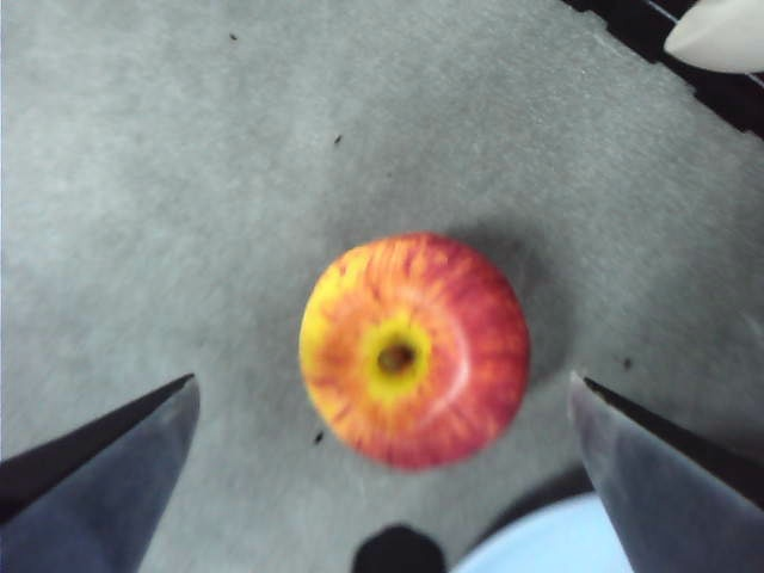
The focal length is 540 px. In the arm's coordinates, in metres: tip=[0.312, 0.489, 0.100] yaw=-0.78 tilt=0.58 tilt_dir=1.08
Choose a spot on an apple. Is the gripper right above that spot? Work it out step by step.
Apple: at (414, 346)
Where the gripper would land: (398, 388)
Error right in the picture: about 0.004 m
Error up in the picture: about 0.011 m
Picture right, in the arm's axes = (cos(yaw), sin(yaw)) = (cos(-0.78), sin(-0.78)) = (0.711, -0.703)
Picture up, in the arm's axes = (-sin(yaw), cos(yaw)) = (0.703, 0.711)
Move = error right * picture right + error up * picture up = 0.004 * (0.711, -0.703) + 0.011 * (0.703, 0.711) = (0.011, 0.005) m
Goal = tip + move = (0.312, 0.489) + (0.011, 0.005) = (0.323, 0.494) m
Distance to move = sqrt(0.011^2 + 0.005^2) = 0.012 m
Lined up (within 0.02 m)? 0.012 < 0.02, so yes
